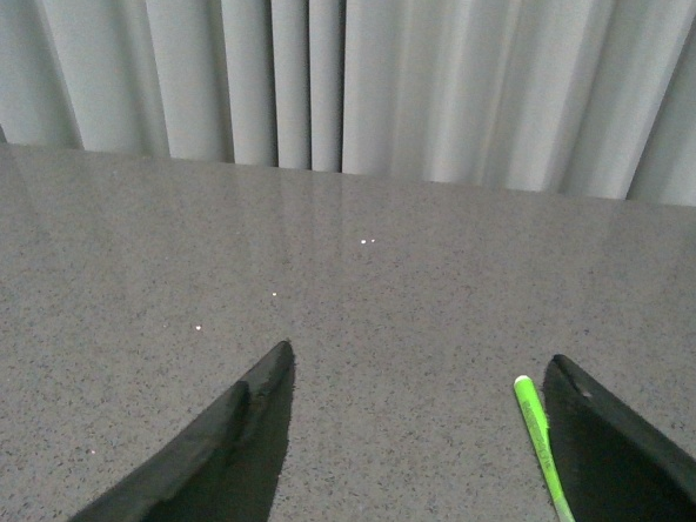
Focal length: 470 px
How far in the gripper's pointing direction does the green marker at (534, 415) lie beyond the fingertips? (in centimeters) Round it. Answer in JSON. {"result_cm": 16}
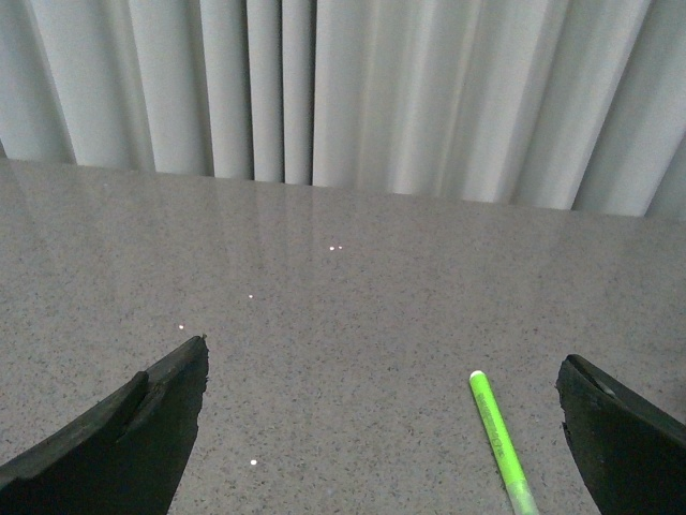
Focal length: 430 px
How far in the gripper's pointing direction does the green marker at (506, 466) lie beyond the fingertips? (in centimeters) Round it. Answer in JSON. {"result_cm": 11}
